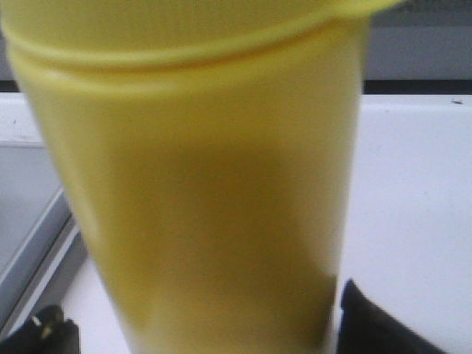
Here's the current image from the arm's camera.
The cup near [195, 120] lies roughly 68 mm from the fingertips.
